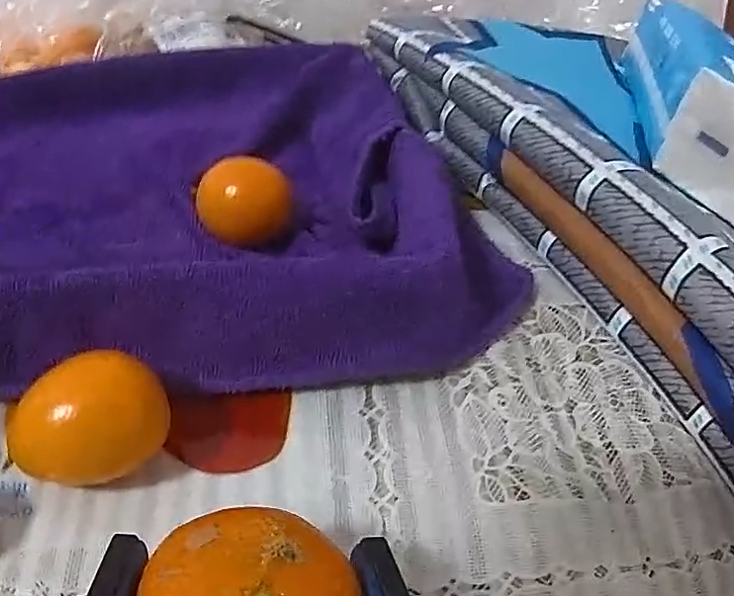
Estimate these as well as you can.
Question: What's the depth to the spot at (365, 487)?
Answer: Approx. 5.7 inches

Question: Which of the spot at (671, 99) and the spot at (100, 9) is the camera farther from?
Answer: The spot at (100, 9)

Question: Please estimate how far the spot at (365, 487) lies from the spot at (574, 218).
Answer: Approx. 4.6 inches

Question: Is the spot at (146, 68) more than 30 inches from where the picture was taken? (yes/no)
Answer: No

